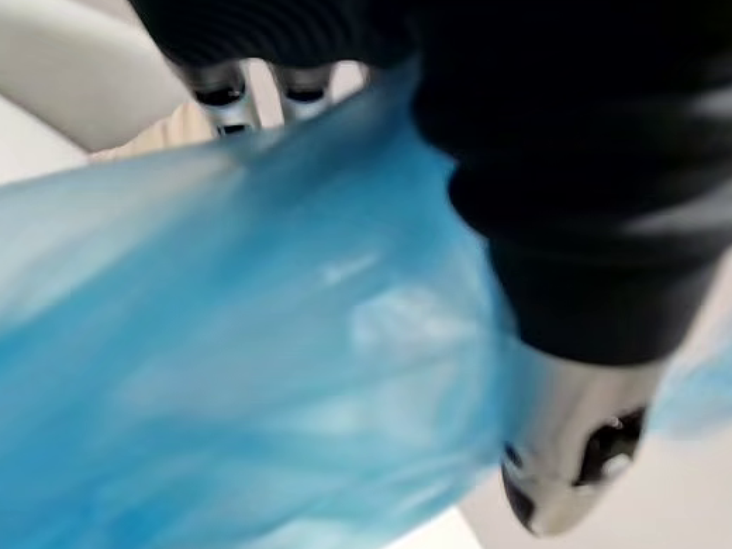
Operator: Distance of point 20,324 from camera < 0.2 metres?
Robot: Yes.
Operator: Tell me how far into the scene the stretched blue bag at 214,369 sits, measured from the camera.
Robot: 0.15 metres.
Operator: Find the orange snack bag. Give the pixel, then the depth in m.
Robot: Not in frame.
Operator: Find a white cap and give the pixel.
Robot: Not in view.
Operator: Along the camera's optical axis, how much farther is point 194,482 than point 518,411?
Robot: 0.05 metres.
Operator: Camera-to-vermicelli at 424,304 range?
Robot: No vermicelli in this image.
